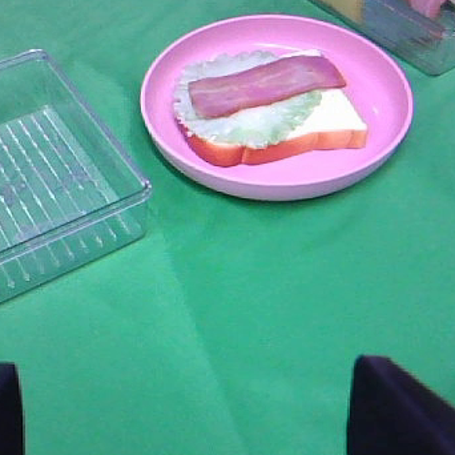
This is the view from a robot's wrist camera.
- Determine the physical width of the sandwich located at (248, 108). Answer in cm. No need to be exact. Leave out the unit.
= 14
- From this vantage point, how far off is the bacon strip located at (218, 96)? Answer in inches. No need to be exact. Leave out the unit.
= 20
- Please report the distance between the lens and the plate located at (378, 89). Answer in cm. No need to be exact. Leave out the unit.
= 54
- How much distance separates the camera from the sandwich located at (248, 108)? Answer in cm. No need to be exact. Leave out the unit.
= 51
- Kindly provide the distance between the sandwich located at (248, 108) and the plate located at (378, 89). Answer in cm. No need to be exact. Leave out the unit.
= 11
